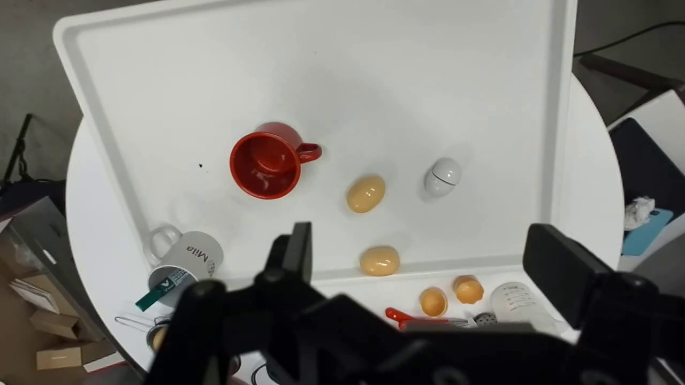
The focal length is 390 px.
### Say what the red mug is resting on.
The white tray

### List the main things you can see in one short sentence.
A white tray on a round white table holds a red mug, a white mug with writing, two tan egg-shaped objects and a white egg-shaped object, with small orange cups and utensils near the gripper.

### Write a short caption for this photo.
Mugs and egg-shaped objects on a white table

### Find the depth of the cup at (286, 168). Give it in centimetres.
Approx. 57.5 cm

